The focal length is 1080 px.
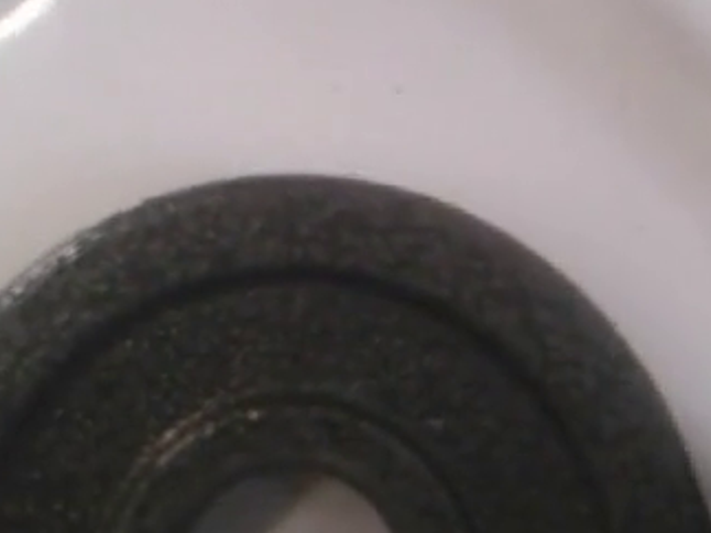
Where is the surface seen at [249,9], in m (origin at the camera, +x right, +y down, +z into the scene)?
(-0.014, -0.034, 0.144)

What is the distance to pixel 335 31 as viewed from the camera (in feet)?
0.471

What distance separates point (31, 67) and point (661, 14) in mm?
83

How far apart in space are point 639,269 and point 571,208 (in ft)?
0.037

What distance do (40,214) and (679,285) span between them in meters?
0.081

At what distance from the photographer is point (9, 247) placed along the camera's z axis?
5.43 inches

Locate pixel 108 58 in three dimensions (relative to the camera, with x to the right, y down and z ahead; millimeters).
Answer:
(-33, -28, 143)

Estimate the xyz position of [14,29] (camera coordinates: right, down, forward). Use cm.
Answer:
(-4.6, -3.2, 14.4)

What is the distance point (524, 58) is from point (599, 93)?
0.011 meters

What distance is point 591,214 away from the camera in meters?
0.138

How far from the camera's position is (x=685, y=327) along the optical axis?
0.445 feet

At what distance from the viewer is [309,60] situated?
14.3 centimetres

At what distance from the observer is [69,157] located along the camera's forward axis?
14.0 centimetres

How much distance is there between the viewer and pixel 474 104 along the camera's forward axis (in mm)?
141

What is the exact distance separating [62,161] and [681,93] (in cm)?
8.0

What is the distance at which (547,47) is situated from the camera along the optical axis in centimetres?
14.3

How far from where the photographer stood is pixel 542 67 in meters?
0.143
